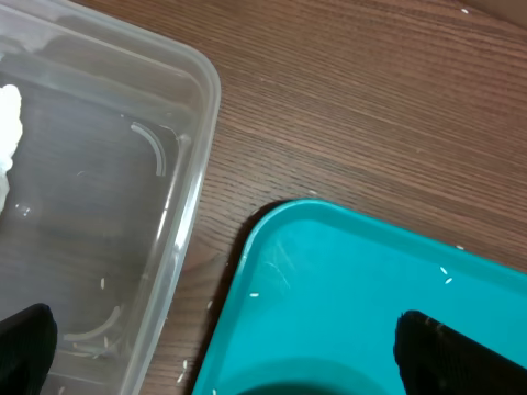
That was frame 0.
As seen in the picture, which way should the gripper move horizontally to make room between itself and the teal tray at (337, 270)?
left

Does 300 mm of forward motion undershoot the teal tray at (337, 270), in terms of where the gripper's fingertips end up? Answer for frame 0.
no

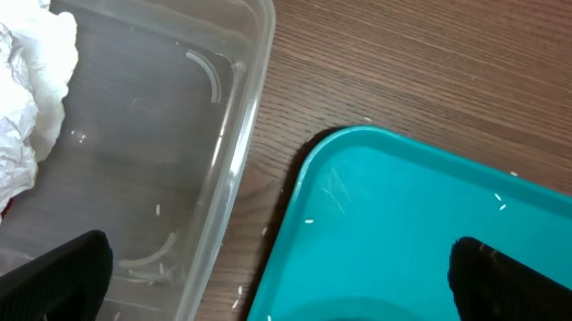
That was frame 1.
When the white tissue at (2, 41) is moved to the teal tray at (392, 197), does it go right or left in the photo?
right

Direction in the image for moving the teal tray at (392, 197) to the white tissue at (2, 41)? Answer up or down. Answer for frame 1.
up

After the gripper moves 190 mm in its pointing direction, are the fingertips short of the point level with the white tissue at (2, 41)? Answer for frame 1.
no

